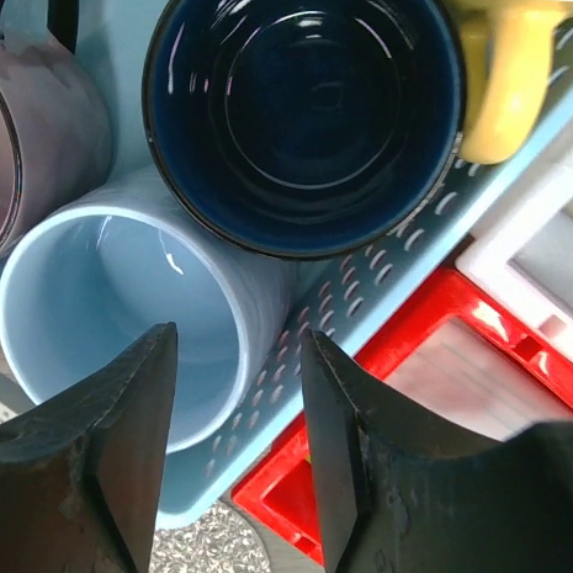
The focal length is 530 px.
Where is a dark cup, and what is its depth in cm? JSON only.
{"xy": [306, 70], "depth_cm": 20.1}
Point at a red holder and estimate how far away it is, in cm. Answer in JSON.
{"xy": [274, 492], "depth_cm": 20.8}
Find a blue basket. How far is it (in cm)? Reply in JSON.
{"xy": [360, 284], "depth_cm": 18.7}
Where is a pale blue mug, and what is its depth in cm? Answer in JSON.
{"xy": [117, 268], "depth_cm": 26.2}
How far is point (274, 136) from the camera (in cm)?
21.2
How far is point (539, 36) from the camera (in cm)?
12.4
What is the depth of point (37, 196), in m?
0.173
